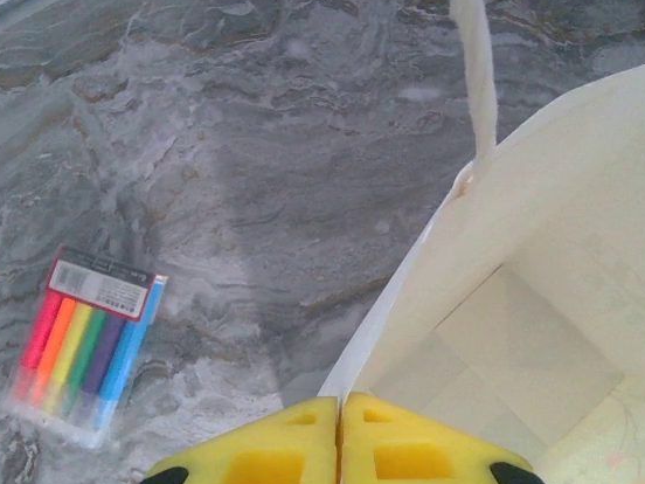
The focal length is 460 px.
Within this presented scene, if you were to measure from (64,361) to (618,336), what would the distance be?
0.387m

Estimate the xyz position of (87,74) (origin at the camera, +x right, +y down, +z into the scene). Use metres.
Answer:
(-0.213, -0.152, 0.417)

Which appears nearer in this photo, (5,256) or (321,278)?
(321,278)

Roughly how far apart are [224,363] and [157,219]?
131 millimetres

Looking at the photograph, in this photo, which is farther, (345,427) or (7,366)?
(7,366)

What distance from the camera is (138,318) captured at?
0.340 metres

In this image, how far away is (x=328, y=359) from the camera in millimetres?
340

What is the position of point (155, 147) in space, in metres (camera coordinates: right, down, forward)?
(-0.142, -0.080, 0.393)

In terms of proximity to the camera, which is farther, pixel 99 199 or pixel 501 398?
pixel 99 199

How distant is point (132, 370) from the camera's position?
0.359 meters

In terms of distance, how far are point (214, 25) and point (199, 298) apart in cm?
24.1

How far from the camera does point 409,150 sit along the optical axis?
362mm

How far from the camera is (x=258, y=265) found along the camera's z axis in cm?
36.1

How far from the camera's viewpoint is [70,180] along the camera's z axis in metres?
0.398

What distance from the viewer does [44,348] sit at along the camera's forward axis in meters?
0.354

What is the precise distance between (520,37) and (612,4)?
0.252ft

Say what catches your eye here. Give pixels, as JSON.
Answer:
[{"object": "handle", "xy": [472, 60]}]

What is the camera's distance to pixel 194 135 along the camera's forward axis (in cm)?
39.0
